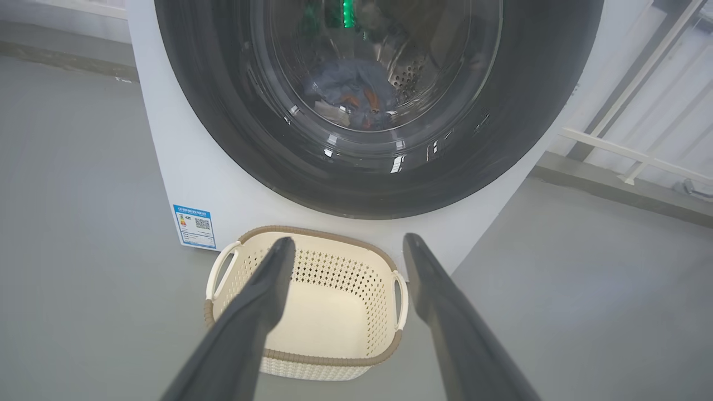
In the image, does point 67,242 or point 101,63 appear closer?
point 67,242

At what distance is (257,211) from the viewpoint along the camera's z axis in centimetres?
45.7

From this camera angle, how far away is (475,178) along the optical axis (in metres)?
0.365

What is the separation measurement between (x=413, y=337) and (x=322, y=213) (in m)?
0.289

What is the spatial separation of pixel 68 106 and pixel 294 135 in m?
0.886

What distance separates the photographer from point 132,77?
92.4 cm

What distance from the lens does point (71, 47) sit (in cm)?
89.3

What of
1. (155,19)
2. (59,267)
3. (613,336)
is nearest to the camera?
(155,19)

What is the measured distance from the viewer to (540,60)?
288 millimetres

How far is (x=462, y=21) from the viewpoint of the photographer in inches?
12.91

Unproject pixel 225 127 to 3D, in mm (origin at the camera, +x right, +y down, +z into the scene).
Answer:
(-161, -83, 335)

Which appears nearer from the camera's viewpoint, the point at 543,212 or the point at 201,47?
the point at 201,47

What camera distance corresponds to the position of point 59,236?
0.484 m

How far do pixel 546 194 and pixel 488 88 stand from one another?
1013mm

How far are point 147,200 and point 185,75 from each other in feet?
1.468

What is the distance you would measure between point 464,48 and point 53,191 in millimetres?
834

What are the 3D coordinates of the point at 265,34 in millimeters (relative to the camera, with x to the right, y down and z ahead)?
(-109, -194, 325)

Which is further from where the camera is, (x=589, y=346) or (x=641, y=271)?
(x=641, y=271)

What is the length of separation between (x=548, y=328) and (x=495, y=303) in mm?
126

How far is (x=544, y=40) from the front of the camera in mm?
278

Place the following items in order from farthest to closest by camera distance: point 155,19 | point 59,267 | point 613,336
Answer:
point 613,336, point 59,267, point 155,19

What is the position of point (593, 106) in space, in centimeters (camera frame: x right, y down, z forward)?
(101.8, -37.9, 112.3)

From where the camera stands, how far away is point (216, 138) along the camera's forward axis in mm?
346
